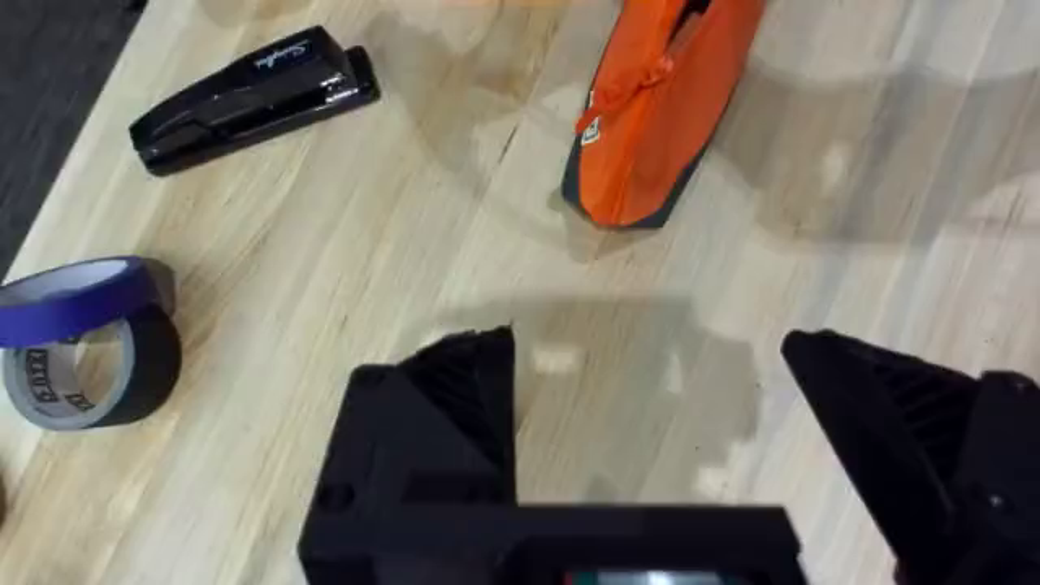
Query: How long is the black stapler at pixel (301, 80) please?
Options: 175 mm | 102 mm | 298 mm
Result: 175 mm
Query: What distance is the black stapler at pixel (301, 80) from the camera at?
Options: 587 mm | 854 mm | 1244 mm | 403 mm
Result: 403 mm
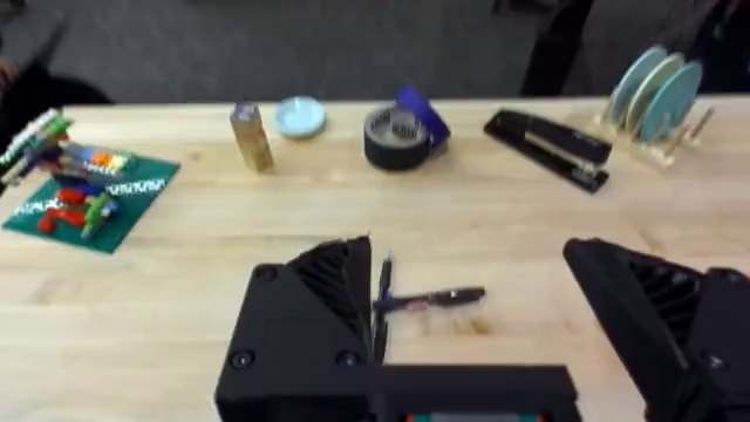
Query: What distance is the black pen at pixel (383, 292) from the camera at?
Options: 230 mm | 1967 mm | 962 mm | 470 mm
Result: 470 mm
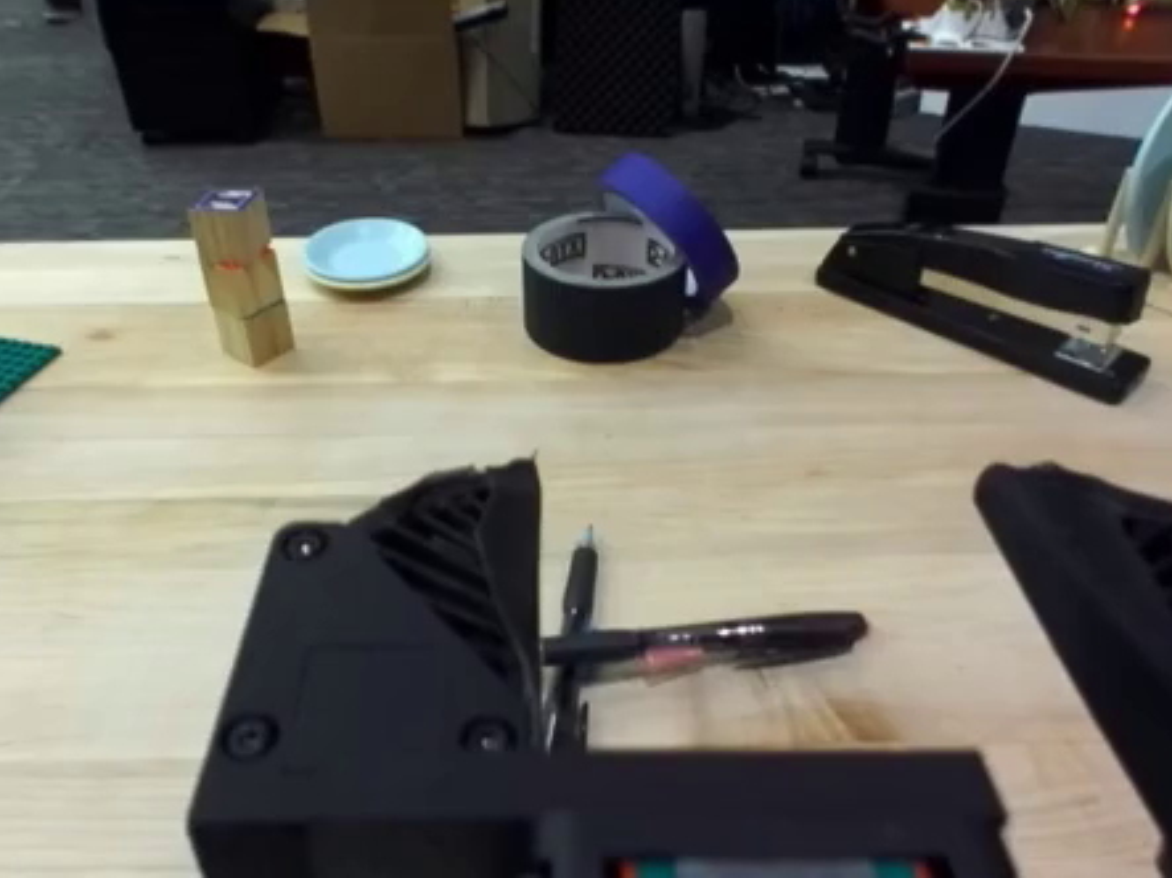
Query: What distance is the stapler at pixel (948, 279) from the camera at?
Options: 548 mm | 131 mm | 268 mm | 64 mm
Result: 548 mm
